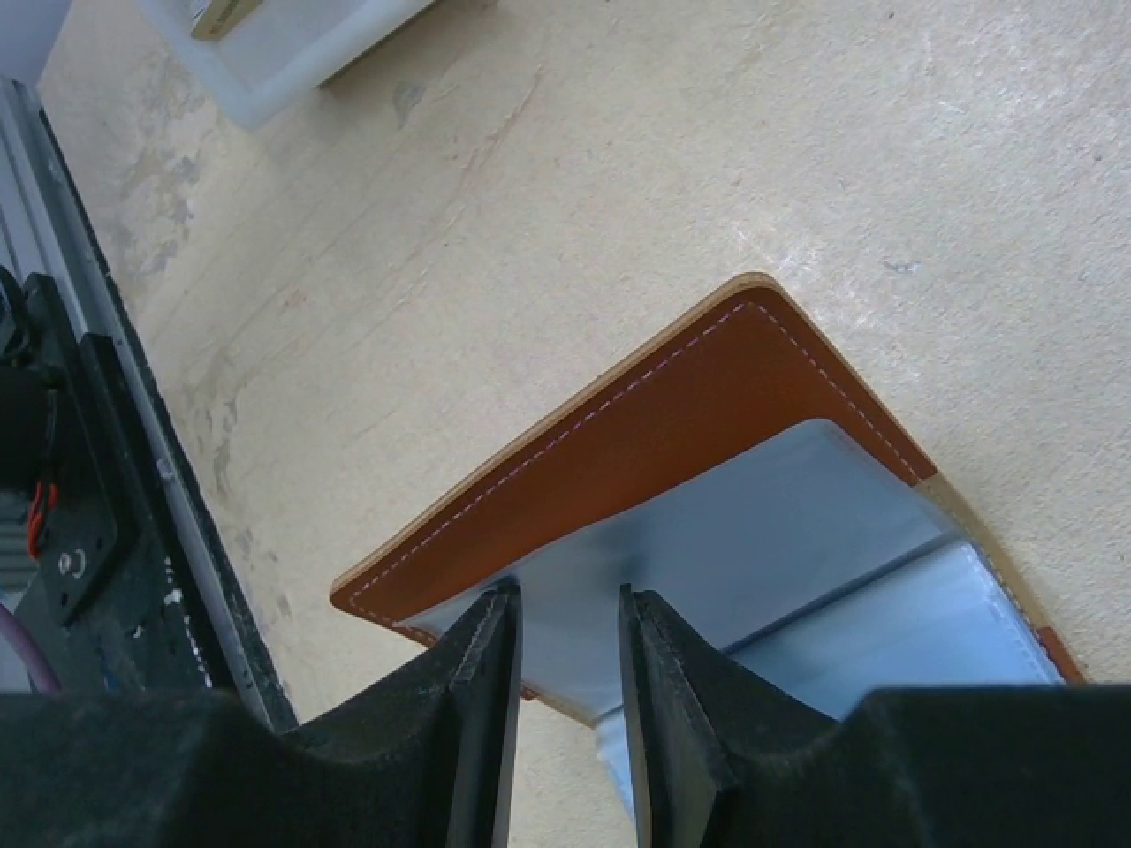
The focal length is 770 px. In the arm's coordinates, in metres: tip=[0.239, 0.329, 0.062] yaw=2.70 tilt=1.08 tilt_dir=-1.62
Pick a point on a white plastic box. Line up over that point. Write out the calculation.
White plastic box: at (299, 36)
Going straight down, the gripper lands at: (571, 570)
Error right in the image ≈ -0.131 m
Error up in the image ≈ 0.179 m
Image right, in the arm's axes = (cos(yaw), sin(yaw)) = (cos(2.70), sin(2.70)) = (-0.904, 0.427)
Image up, in the arm's axes = (-sin(yaw), cos(yaw)) = (-0.427, -0.904)
Move = error right × image right + error up × image up = -0.131 × (-0.904, 0.427) + 0.179 × (-0.427, -0.904) = (0.042, -0.218) m
Target = tip + move = (0.239, 0.329) + (0.042, -0.218) = (0.281, 0.111) m
Length of the move = √(0.042² + (-0.218)²) = 0.222 m
Already lined up (within 0.02 m)? 0.222 ≥ 0.02, so no
